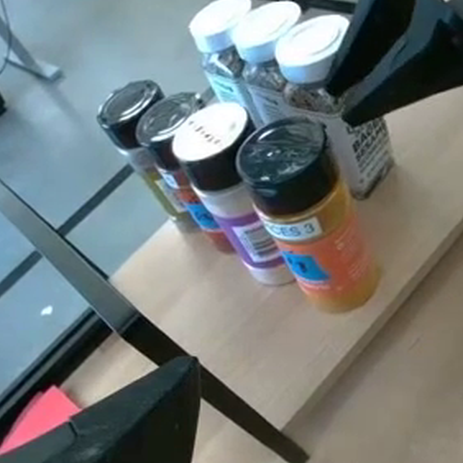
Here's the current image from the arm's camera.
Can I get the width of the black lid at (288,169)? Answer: I'd say 1.5 in.
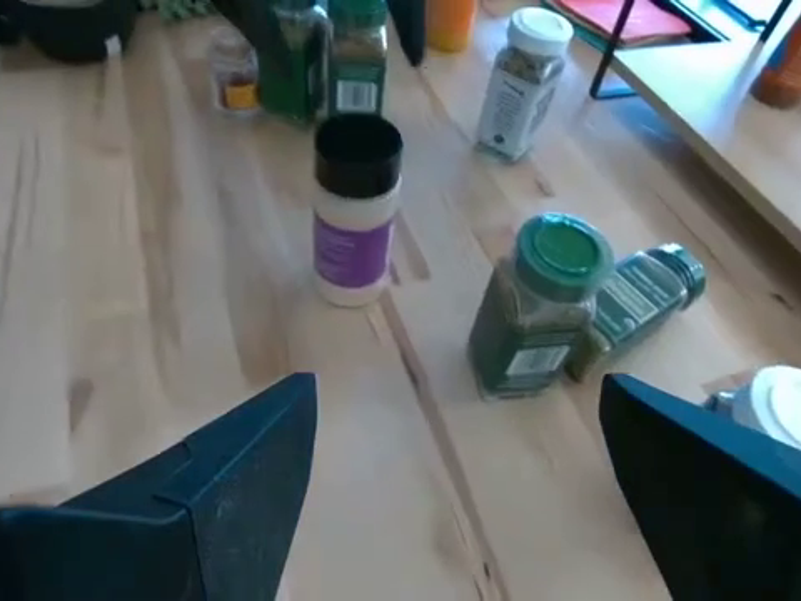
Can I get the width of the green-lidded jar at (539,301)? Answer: I'd say 2.0 in.
